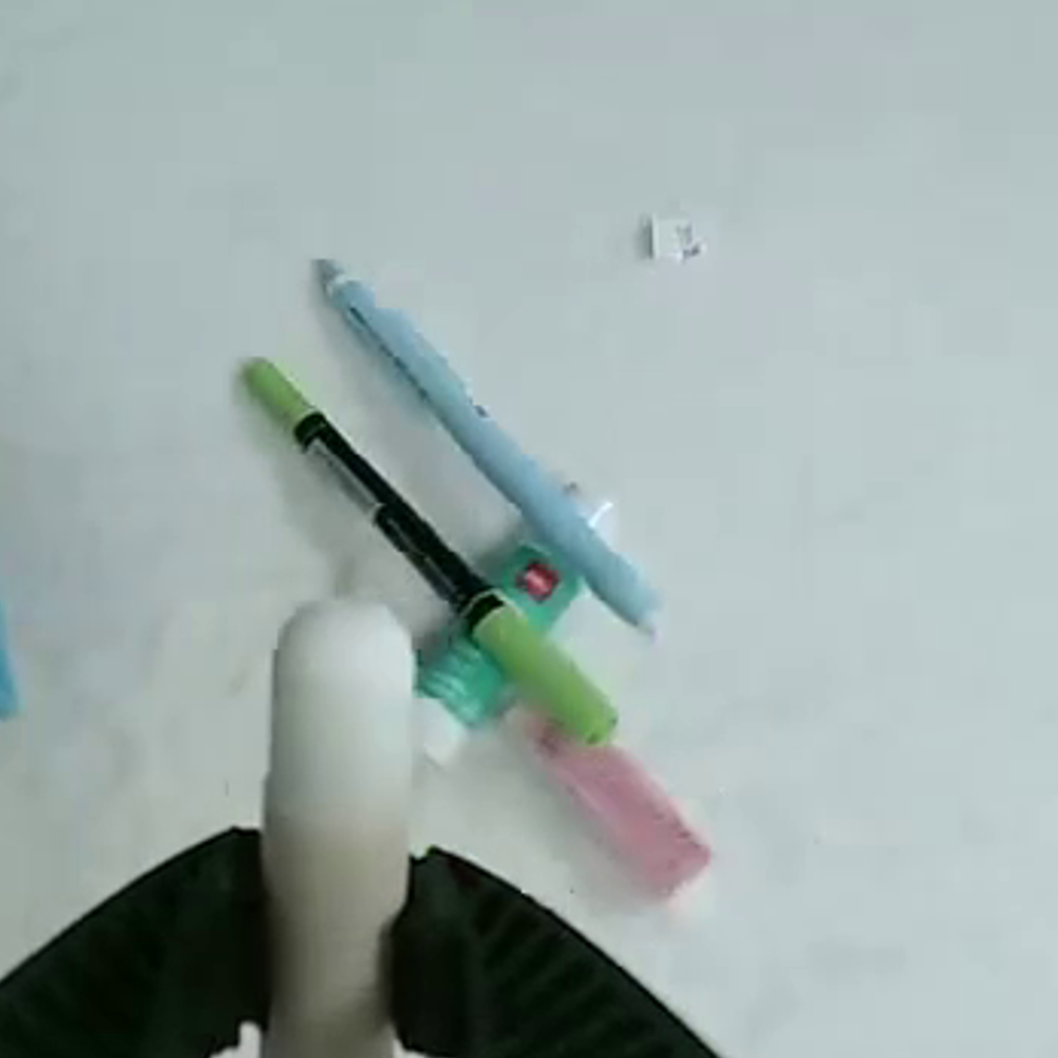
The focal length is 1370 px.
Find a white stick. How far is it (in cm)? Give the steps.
Location: (330, 1035)
Edges: (269, 1014), (388, 1017)
Span in the image = sqrt((388 - 269)^2 + (1017 - 1014)^2) = 119 px
Physical span ≈ 1.2 cm
Depth = focal length * physical span / span in the image = 1370 * 1.2 / 119 = 13.8 cm
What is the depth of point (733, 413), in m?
0.375
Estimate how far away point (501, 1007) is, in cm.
11.1
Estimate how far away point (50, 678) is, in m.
0.354
